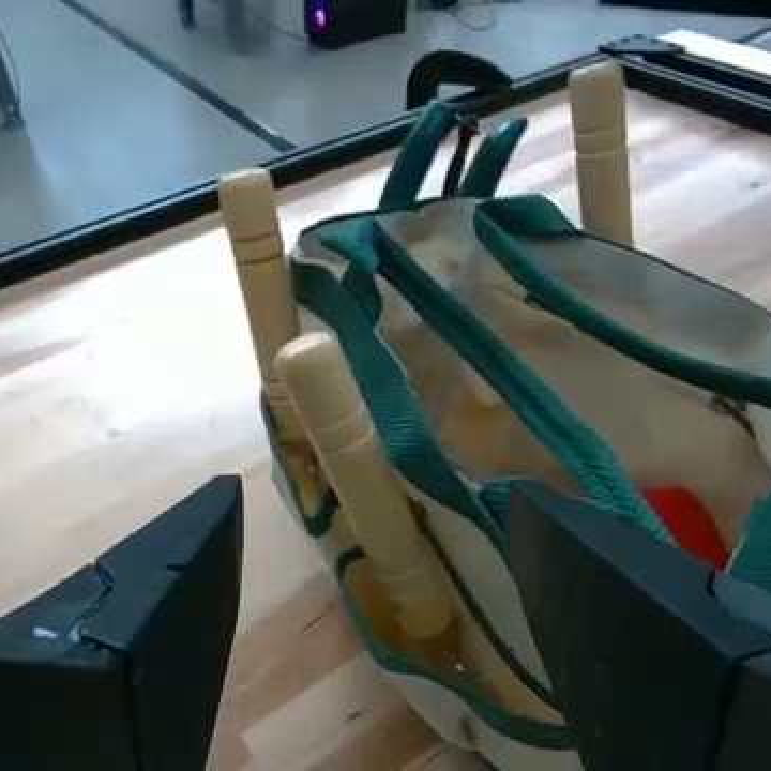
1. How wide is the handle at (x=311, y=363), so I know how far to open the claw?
0.7 inches
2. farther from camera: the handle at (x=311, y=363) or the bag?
the bag
